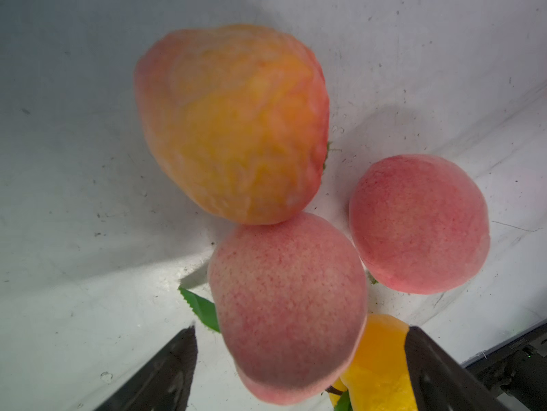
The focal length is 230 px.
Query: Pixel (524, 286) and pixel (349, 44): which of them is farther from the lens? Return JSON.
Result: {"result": "pixel (524, 286)"}
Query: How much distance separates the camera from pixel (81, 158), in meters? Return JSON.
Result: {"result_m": 0.112}
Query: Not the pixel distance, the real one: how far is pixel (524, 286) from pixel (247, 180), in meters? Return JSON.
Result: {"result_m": 0.380}
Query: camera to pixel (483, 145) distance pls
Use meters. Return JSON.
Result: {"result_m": 0.176}
